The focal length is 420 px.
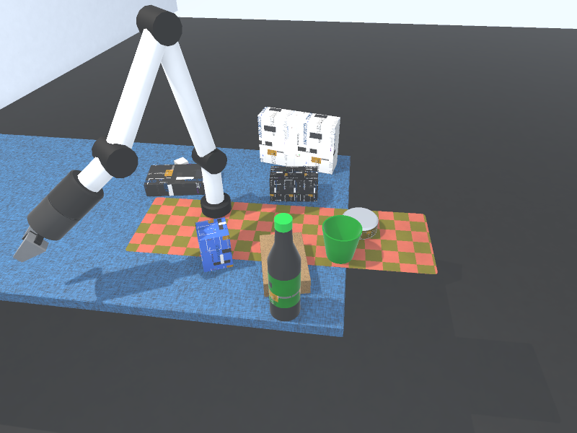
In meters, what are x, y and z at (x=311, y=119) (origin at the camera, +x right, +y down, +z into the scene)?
(0.063, -0.261, 1.142)

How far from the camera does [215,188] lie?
1014mm

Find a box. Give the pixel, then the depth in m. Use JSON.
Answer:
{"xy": [298, 138], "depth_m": 1.167}

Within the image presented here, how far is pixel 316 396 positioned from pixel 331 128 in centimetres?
90.1

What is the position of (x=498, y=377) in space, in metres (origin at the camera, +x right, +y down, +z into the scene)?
(0.734, 0.565, 1.487)

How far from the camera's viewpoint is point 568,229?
2.090 metres

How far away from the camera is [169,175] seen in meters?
1.133

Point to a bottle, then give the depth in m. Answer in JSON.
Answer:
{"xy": [284, 271], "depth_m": 0.726}

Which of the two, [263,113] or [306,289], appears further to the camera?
[263,113]

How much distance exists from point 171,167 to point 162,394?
801 millimetres

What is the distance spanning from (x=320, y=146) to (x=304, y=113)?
0.101 m

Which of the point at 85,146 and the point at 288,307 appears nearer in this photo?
the point at 288,307

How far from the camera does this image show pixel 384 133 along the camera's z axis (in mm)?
2865

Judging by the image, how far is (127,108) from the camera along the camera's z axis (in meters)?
0.734

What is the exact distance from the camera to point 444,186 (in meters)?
2.381

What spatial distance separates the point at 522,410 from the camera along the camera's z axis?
1396 mm

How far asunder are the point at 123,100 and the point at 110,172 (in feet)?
0.415

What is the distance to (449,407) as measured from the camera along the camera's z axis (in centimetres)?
140.7

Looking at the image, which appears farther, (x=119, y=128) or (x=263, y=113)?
(x=263, y=113)
